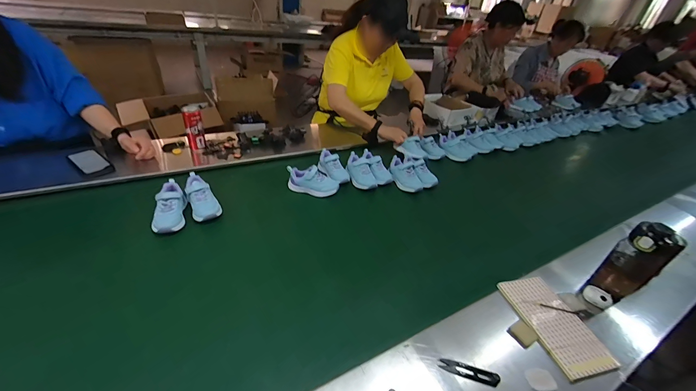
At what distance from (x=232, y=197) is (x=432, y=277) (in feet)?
2.032

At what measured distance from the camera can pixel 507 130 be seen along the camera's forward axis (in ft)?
5.016

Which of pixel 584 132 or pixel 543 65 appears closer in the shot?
pixel 584 132

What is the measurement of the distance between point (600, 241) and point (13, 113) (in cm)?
202.6

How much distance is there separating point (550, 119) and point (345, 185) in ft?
5.164

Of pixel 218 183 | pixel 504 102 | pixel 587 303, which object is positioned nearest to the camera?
pixel 587 303

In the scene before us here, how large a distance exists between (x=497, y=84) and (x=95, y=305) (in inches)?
96.53

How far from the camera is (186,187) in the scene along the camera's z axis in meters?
0.819

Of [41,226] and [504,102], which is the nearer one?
[41,226]

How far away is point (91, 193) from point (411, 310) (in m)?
0.938

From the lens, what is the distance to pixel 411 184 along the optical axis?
1055 millimetres

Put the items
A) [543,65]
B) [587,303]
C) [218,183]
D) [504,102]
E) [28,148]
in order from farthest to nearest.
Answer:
[543,65], [504,102], [28,148], [218,183], [587,303]

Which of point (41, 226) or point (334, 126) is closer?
point (41, 226)

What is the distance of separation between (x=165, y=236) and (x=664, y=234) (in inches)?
43.66

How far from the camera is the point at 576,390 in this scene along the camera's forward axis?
522 mm

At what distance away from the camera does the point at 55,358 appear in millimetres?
514

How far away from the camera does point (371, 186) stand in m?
1.022

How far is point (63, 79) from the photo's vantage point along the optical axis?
0.977 m

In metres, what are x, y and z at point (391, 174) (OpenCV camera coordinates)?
(0.158, -0.076, 1.083)

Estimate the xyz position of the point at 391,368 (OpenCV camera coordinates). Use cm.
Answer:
(7.7, 30.4, 52.0)

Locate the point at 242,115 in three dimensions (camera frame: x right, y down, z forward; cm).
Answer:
(-77.9, -58.7, 218.3)

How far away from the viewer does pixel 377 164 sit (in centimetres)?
108.6

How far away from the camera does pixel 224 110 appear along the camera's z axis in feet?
7.362
